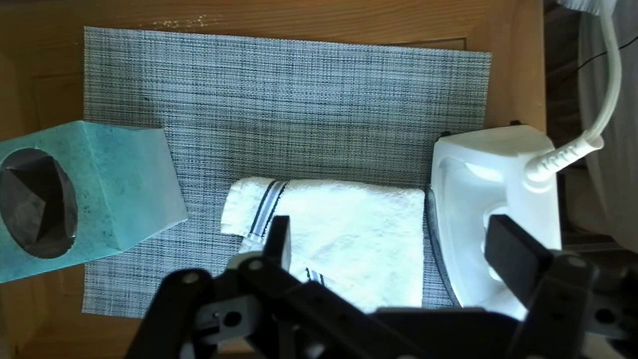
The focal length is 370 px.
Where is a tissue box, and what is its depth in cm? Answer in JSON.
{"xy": [91, 198], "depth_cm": 29.2}
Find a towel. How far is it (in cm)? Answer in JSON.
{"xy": [355, 220], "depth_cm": 38.6}
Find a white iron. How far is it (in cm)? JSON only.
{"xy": [481, 186], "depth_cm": 32.3}
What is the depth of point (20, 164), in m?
0.297
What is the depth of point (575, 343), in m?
0.073
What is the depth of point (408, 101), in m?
0.403
